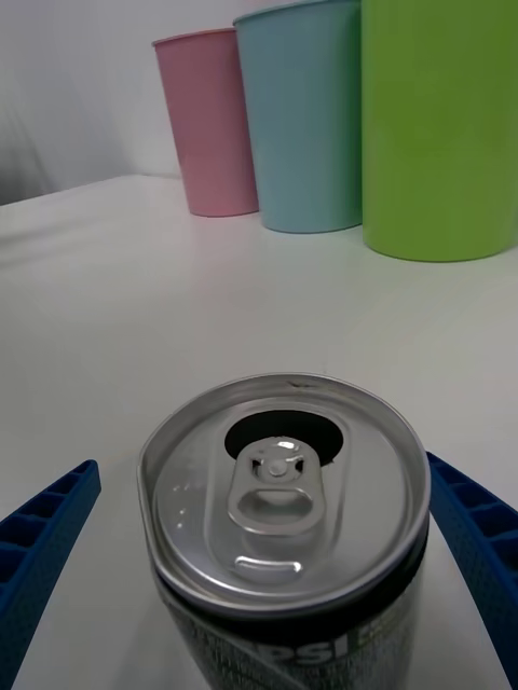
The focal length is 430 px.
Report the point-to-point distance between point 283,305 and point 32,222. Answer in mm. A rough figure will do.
About 592 mm apart.
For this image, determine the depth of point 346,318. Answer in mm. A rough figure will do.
Close to 327 mm.
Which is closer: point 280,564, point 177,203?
It looks like point 280,564 is nearer.
